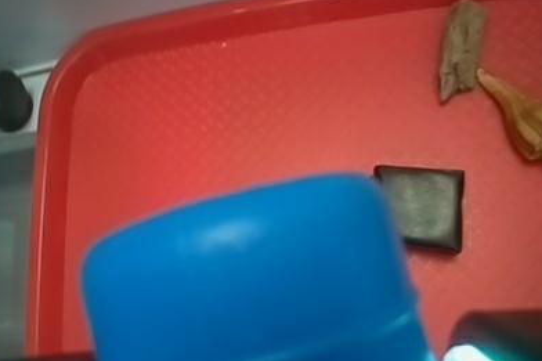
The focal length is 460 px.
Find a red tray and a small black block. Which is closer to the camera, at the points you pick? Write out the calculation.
Red tray: pixel (172, 109), depth ~ 30.7 cm
Small black block: pixel (423, 197), depth ~ 24.9 cm
Comparison: 24.9 < 30.7
Closer: small black block
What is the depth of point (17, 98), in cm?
30.3
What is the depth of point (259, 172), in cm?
29.0
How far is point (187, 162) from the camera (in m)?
0.299
